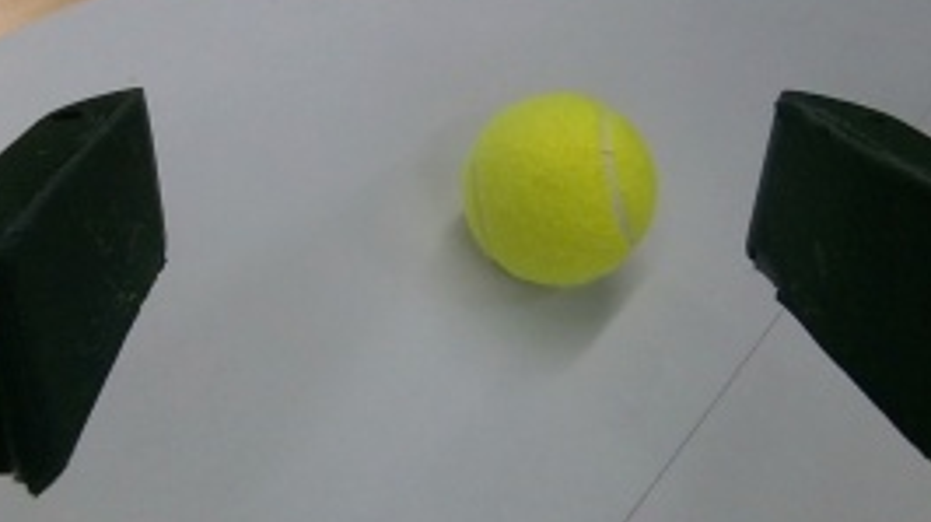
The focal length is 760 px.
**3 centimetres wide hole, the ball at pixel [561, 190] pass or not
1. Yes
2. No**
2

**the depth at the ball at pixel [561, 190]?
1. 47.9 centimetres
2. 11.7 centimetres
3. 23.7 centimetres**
3

